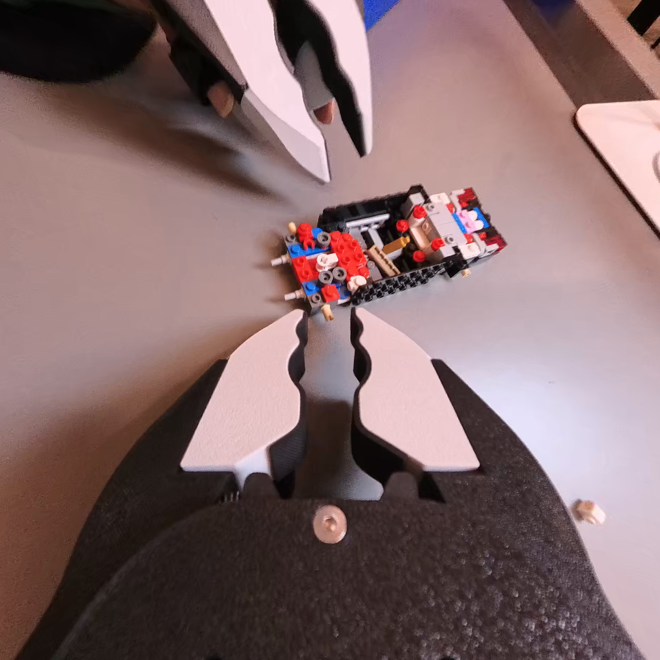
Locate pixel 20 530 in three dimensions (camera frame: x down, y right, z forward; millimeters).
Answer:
(80, -124, 111)

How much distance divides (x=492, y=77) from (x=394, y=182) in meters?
0.196

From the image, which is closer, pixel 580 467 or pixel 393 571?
pixel 393 571

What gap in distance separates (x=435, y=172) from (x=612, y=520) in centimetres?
24.9

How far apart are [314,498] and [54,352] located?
5.64 inches

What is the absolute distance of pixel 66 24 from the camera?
0.595ft

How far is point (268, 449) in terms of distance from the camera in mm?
66

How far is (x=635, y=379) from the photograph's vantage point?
185 mm

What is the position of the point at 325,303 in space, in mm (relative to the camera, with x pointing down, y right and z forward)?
(-14, -3, 152)

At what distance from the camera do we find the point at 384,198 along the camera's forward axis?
0.172 metres

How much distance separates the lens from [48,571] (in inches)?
4.25

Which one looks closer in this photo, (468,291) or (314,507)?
(314,507)

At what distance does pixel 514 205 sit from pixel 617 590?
0.805 feet

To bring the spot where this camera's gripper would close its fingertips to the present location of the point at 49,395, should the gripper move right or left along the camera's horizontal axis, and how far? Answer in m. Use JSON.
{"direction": "left", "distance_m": 0.129}

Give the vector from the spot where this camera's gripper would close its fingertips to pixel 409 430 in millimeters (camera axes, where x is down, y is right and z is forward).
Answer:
(34, 21, -74)

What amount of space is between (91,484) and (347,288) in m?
0.148

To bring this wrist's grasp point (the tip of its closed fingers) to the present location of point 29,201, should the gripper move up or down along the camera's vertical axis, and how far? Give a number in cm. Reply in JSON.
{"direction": "up", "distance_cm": 6.4}

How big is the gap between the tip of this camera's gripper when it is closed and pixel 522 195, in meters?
0.207

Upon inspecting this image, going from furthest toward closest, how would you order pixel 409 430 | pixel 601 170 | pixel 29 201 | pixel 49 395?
pixel 601 170, pixel 29 201, pixel 49 395, pixel 409 430

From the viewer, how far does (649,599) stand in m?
0.141

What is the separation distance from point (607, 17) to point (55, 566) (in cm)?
75.3

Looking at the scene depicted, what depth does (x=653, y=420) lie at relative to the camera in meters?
0.177

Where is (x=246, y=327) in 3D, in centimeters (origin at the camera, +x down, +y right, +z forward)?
(-0.1, -4.6, 15.4)

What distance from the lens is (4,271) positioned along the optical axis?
0.465 ft

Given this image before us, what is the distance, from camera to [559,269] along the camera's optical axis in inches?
8.17

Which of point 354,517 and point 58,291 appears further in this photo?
point 58,291

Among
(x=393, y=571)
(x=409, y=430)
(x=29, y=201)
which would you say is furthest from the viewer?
(x=29, y=201)
